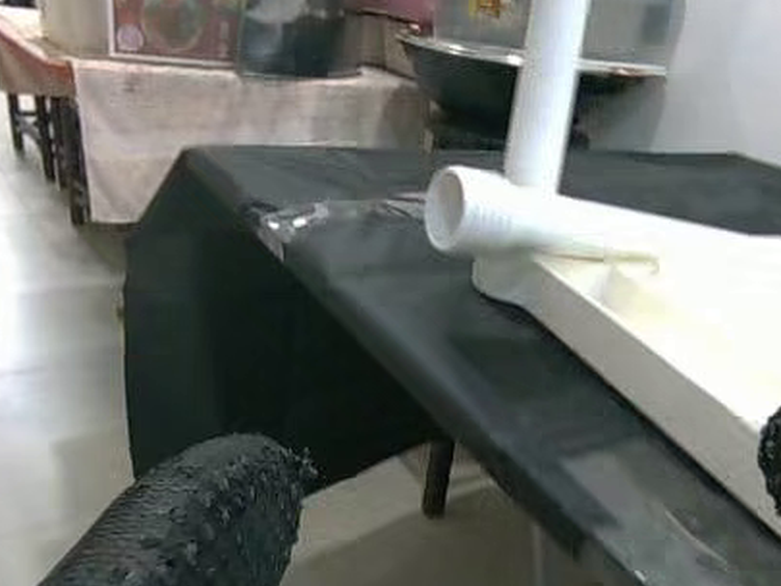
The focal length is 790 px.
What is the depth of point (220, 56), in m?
1.19
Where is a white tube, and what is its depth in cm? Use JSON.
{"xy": [542, 116], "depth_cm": 47.7}
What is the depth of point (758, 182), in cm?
100.9
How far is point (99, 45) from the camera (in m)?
1.11
